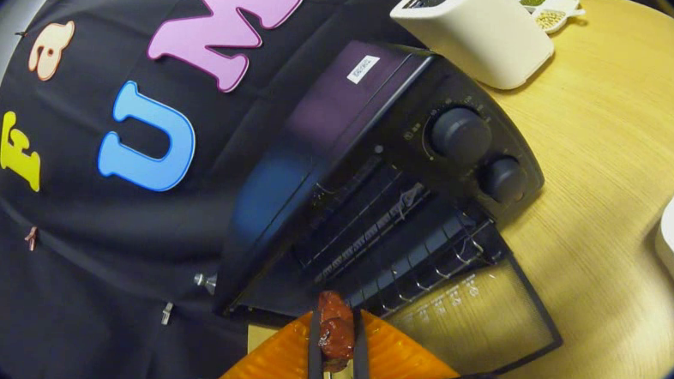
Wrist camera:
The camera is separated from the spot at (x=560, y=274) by 17.0 cm.
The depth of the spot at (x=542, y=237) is 20.2 cm.
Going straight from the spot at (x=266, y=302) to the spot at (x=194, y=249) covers 64.8 cm.
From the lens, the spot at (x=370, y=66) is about 19.7 cm away.
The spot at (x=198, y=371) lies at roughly 63.3 cm from the camera.
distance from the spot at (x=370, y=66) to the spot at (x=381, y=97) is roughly 6.5 cm
